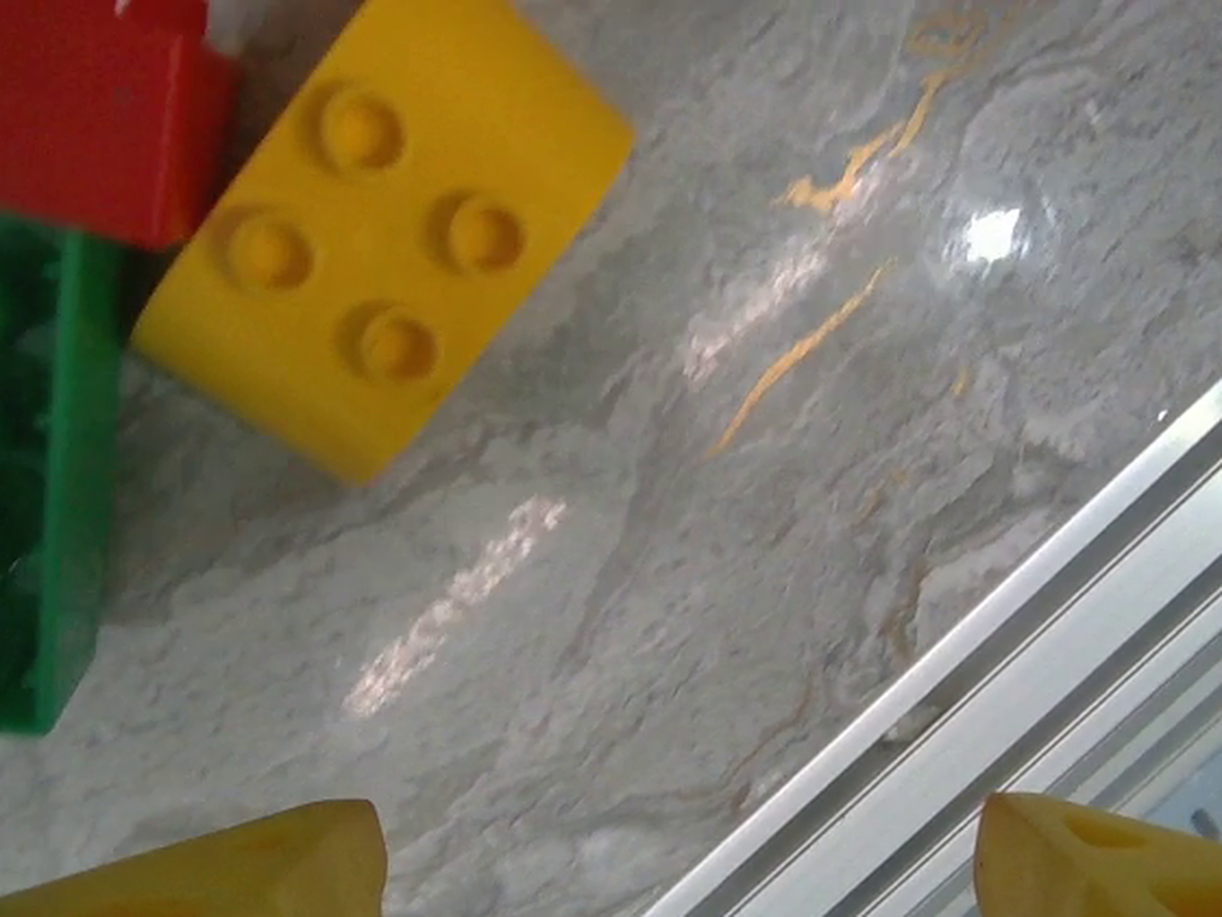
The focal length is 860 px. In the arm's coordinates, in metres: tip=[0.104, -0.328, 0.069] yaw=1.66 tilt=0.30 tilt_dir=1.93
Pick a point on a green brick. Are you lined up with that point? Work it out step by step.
Green brick: pixel (25, 458)
Going straight down, the gripper lands at: (580, 617)
Error right in the picture ≈ -0.067 m
Error up in the picture ≈ 0.039 m
Picture right, in the arm's axes = (cos(yaw), sin(yaw)) = (cos(1.66), sin(1.66)) = (-0.089, 0.996)
Picture up, in the arm's axes = (-sin(yaw), cos(yaw)) = (-0.996, -0.089)
Move = error right × picture right + error up × picture up = -0.067 × (-0.089, 0.996) + 0.039 × (-0.996, -0.089) = (-0.033, -0.070) m
Goal = tip + move = (0.104, -0.328) + (-0.033, -0.070) = (0.071, -0.398) m
Distance to move = √((-0.033)² + (-0.070)²) = 0.077 m
Lined up (within 0.02 m)? 0.077 ≥ 0.02, so no
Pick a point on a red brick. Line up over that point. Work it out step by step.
Red brick: pixel (77, 109)
Going straight down, the gripper lands at: (580, 617)
Error right in the picture ≈ -0.048 m
Error up in the picture ≈ 0.075 m
Picture right, in the arm's axes = (cos(yaw), sin(yaw)) = (cos(1.66), sin(1.66)) = (-0.089, 0.996)
Picture up, in the arm's axes = (-sin(yaw), cos(yaw)) = (-0.996, -0.089)
Move = error right × picture right + error up × picture up = -0.048 × (-0.089, 0.996) + 0.075 × (-0.996, -0.089) = (-0.070, -0.054) m
Goal = tip + move = (0.104, -0.328) + (-0.070, -0.054) = (0.034, -0.382) m
Distance to move = √((-0.070)² + (-0.054)²) = 0.088 m
Lined up already (within 0.02 m)? 0.088 ≥ 0.02, so no
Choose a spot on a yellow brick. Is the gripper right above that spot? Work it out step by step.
Yellow brick: pixel (380, 231)
Going straight down, the gripper lands at: (580, 617)
Error right in the picture ≈ -0.023 m
Error up in the picture ≈ 0.063 m
Picture right, in the arm's axes = (cos(yaw), sin(yaw)) = (cos(1.66), sin(1.66)) = (-0.089, 0.996)
Picture up, in the arm's axes = (-sin(yaw), cos(yaw)) = (-0.996, -0.089)
Move = error right × picture right + error up × picture up = -0.023 × (-0.089, 0.996) + 0.063 × (-0.996, -0.089) = (-0.061, -0.029) m
Goal = tip + move = (0.104, -0.328) + (-0.061, -0.029) = (0.043, -0.357) m
Distance to move = √((-0.061)² + (-0.029)²) = 0.068 m
Lined up (within 0.02 m)? 0.068 ≥ 0.02, so no
